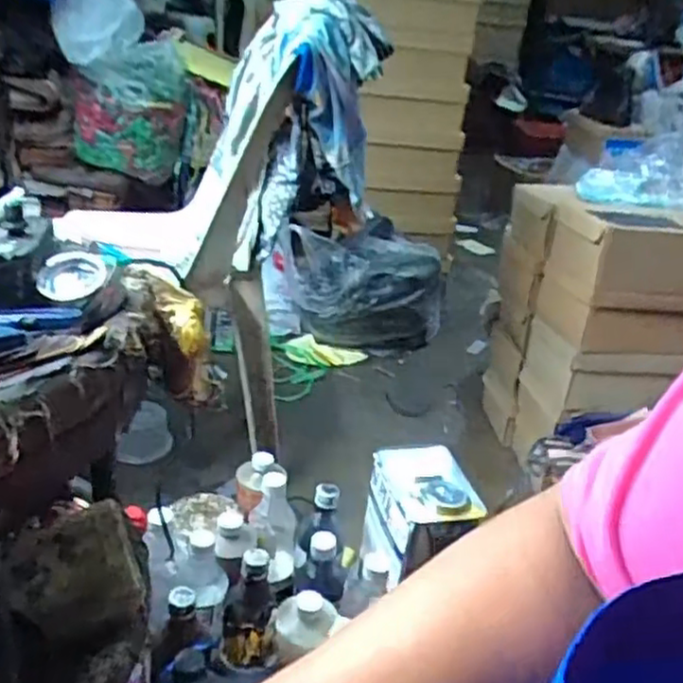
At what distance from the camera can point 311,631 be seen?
0.793 meters

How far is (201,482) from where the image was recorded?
4.125 feet

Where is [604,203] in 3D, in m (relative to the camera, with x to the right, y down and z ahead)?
(0.466, -0.243, 1.253)

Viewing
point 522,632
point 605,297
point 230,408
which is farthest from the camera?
point 230,408

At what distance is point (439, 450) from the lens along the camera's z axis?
97.9cm

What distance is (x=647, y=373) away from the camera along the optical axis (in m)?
1.155

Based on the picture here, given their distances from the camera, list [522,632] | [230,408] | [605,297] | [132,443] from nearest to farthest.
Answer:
[522,632], [605,297], [132,443], [230,408]

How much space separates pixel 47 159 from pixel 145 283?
1.371 m

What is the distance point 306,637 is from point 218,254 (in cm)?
51.8

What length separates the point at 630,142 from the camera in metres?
2.296

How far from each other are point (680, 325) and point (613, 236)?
222 millimetres

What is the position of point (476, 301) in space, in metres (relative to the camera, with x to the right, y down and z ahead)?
(0.407, -0.121, 2.142)

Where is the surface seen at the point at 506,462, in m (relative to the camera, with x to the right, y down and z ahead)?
(0.353, 0.258, 1.519)

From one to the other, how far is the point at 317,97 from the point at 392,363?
0.860 meters

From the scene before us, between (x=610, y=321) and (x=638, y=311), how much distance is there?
0.050 metres

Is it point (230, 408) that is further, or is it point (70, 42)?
point (70, 42)

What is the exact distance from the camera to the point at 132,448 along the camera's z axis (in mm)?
1279

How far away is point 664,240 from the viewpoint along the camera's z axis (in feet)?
3.558

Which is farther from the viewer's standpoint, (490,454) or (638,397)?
(490,454)

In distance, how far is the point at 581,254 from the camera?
1107 millimetres

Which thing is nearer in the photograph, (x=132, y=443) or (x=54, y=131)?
(x=132, y=443)

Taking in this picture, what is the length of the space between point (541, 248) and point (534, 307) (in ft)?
0.365

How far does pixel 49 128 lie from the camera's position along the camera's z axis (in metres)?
1.706
